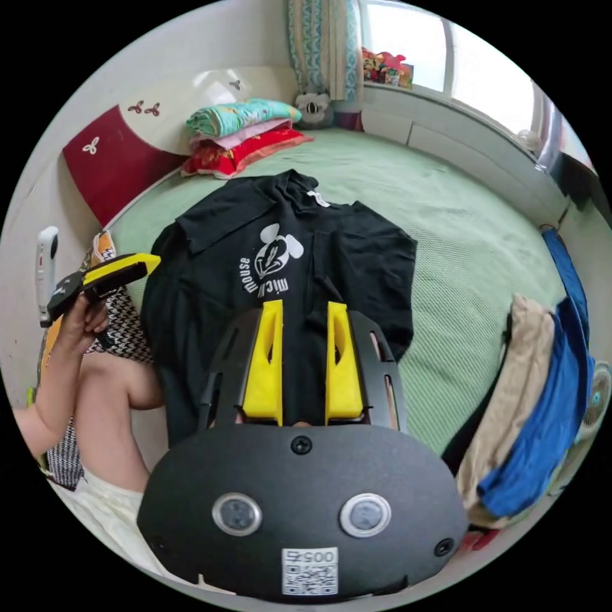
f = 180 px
1. At what distance from the camera does point <398, 310> appear? In m, please.
0.254 m
2. Distance of point <231, 235> from the lens? In m, please.
0.322 m
3. Give the depth of point <444, 288> relative to the camera. In m, please.
0.270 m
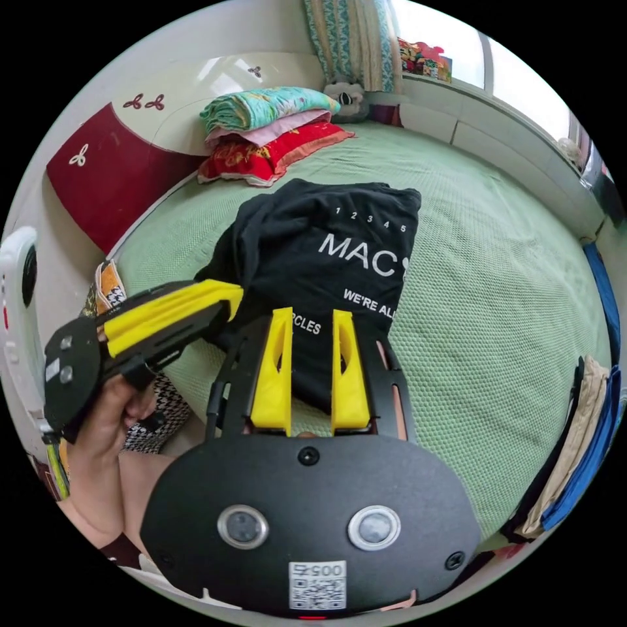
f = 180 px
4. At what distance from the camera does point <451, 431> appear? In m, please.
0.170 m
5. Distance of point <352, 262> from the lens? In m, please.
0.239 m
6. Give the depth of point <368, 309> relative to the camera. In m, please.
0.224 m
